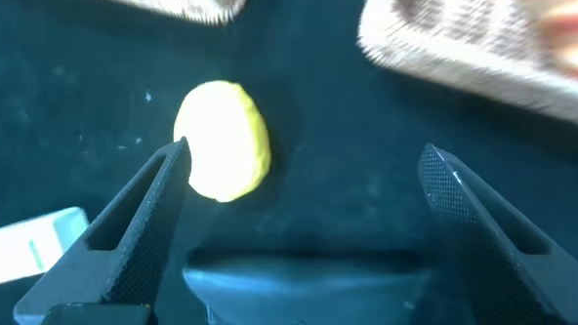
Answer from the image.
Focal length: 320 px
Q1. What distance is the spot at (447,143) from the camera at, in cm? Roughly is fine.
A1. About 23 cm.

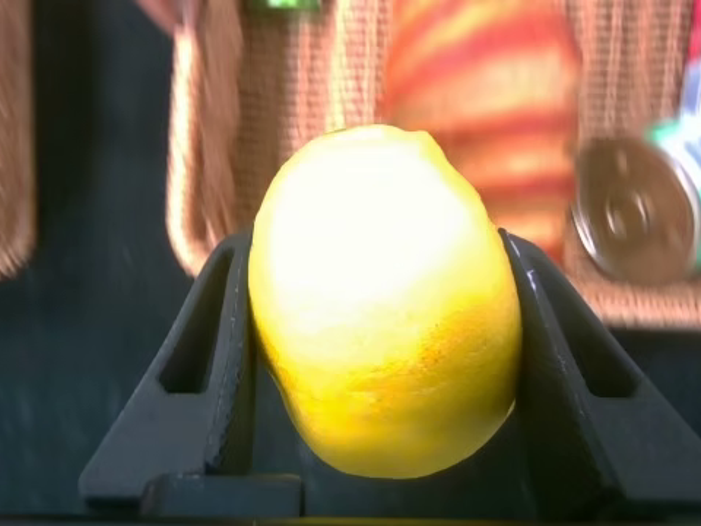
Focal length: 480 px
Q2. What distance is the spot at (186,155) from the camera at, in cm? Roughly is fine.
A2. About 16 cm.

